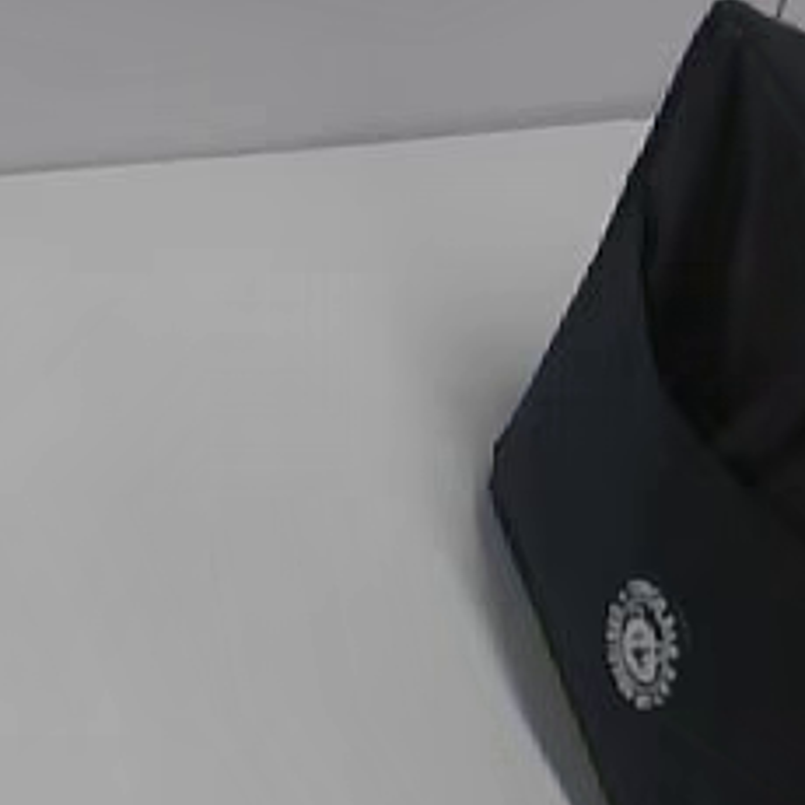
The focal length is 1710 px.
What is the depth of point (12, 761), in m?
0.459
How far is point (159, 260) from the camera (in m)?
0.583
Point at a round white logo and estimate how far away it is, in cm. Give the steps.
Pixel: (642, 624)
Endpoints: (644, 582), (644, 708)
Size in pixels = 708 - 582 = 126 px
Physical size: about 3.2 cm
Depth = focal length * physical size / size in pixels = 1710 * 3.2 / 126 = 43.4 cm
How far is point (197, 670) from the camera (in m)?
0.480
